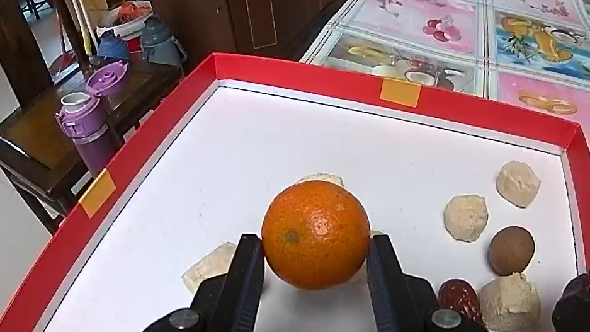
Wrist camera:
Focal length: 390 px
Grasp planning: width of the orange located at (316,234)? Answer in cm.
Around 3.2 centimetres across.

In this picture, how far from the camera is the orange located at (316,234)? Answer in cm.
Around 10.5 centimetres.

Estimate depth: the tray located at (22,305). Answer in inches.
It's about 5.0 inches away.

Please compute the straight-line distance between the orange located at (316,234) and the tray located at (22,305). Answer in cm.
About 14.1 centimetres apart.

